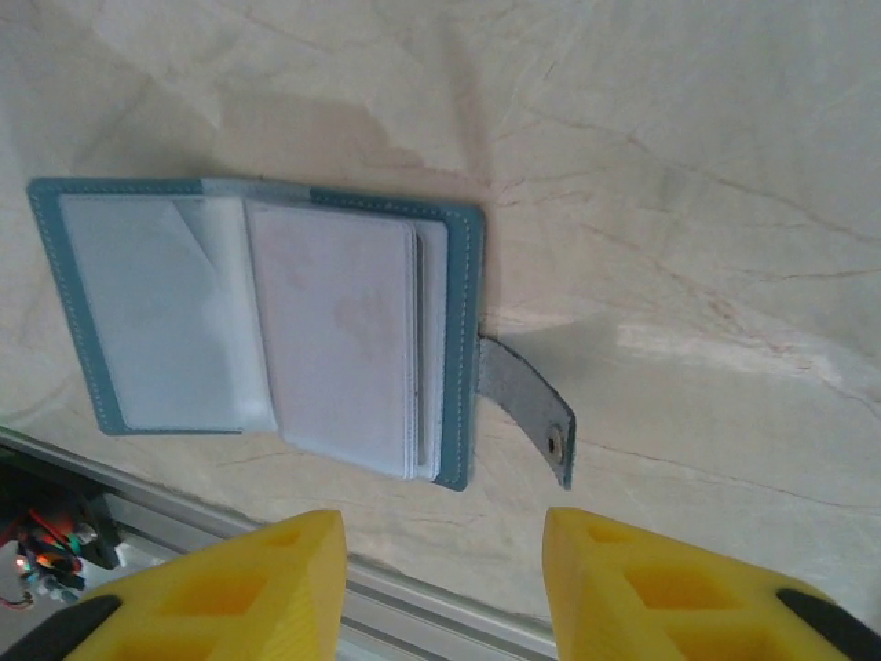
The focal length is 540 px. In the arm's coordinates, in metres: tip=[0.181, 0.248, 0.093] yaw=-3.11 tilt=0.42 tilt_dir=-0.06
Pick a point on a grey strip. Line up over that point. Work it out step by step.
Grey strip: at (510, 379)
Going straight down, the gripper lands at: (552, 344)
Offset right in the image ≈ -0.010 m
Offset up in the image ≈ -0.011 m
Image right, in the arm's axes = (cos(yaw), sin(yaw)) = (cos(-3.11), sin(-3.11)) = (-1.000, -0.032)
Image up, in the arm's axes = (-sin(yaw), cos(yaw)) = (0.032, -1.000)
Move = offset right × image right + offset up × image up = -0.010 × (-1.000, -0.032) + (-0.011) × (0.032, -1.000) = (0.010, 0.011) m
Goal = tip + move = (0.181, 0.248) + (0.010, 0.011) = (0.191, 0.259) m
Length of the move = √(0.010² + 0.011²) = 0.015 m
Lined up to begin with (within 0.02 m)? 0.015 < 0.02, so yes
